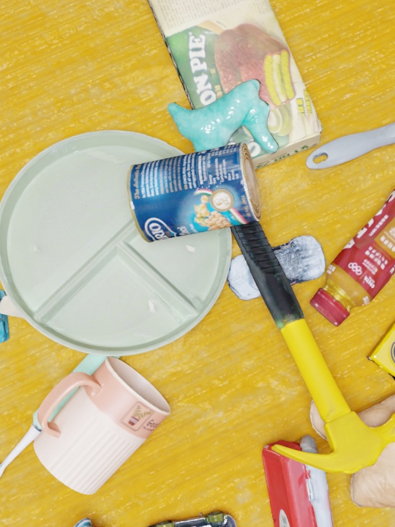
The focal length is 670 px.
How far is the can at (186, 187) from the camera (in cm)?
62.8
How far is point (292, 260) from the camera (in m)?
0.681
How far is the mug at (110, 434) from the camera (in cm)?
63.6
